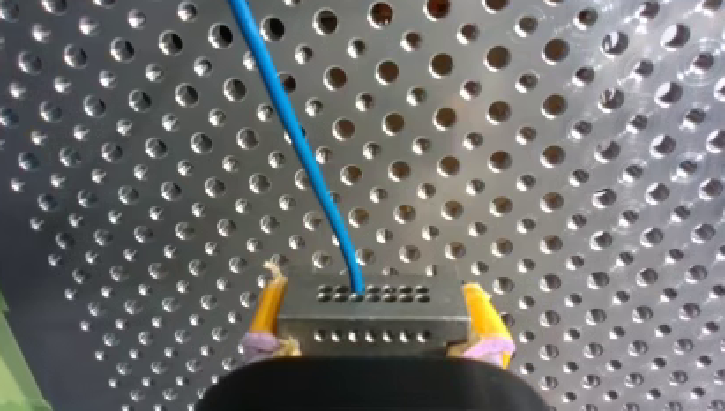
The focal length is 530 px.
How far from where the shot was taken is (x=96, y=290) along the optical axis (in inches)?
10.42

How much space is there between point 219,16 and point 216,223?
3.48 inches

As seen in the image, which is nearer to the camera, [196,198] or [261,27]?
[261,27]

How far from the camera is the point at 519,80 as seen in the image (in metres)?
0.200

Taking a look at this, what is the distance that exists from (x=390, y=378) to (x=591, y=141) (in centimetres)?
15.9

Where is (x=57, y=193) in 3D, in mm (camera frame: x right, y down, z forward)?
(-137, -5, 241)

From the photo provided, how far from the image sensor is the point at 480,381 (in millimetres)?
79

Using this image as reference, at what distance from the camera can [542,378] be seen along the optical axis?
260 mm

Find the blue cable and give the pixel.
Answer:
(291, 127)

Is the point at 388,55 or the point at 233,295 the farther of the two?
the point at 233,295

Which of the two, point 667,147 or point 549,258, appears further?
point 549,258

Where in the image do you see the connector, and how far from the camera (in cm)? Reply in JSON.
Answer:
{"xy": [371, 321], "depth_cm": 11.4}

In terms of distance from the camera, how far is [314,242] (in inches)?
9.38

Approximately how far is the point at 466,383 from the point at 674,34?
0.167 meters

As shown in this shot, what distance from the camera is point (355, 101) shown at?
0.208m

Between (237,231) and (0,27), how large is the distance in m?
0.121

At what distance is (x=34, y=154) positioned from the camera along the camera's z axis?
0.766 feet

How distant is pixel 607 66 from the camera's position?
0.192 m

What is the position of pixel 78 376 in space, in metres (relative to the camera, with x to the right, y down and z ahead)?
(-0.157, 0.095, 0.294)
